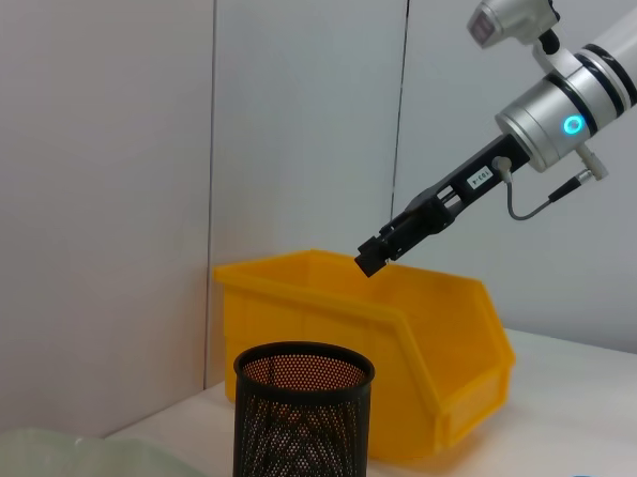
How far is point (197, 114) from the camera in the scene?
530 millimetres

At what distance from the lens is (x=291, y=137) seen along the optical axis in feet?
2.155

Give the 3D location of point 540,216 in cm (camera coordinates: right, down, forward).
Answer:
(27.3, -2.7, 81.5)

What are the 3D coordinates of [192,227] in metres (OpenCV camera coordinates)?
(-0.106, -0.009, 0.543)

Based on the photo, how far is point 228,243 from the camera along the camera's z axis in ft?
1.936

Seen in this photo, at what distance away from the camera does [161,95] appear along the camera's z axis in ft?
1.617

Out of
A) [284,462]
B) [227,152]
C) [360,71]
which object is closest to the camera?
[284,462]

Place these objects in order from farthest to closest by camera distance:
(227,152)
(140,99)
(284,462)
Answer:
1. (227,152)
2. (140,99)
3. (284,462)

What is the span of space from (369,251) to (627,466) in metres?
0.252

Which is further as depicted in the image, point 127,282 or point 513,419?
point 513,419

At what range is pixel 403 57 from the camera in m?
0.865

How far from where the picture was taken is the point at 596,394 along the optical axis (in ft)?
2.096

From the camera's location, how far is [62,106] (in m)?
0.421

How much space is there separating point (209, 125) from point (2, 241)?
0.663 ft

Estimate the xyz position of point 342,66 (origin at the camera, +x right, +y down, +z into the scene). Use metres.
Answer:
(0.026, -0.192, 0.728)

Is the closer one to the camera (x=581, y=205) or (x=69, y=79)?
(x=69, y=79)

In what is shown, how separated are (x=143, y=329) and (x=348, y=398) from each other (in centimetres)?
22.2

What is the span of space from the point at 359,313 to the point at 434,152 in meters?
0.451

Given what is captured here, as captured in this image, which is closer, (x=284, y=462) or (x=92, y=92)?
(x=284, y=462)

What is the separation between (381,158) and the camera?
85.5cm

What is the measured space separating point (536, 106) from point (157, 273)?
310 mm

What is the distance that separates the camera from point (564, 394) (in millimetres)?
635

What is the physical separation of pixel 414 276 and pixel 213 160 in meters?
0.202
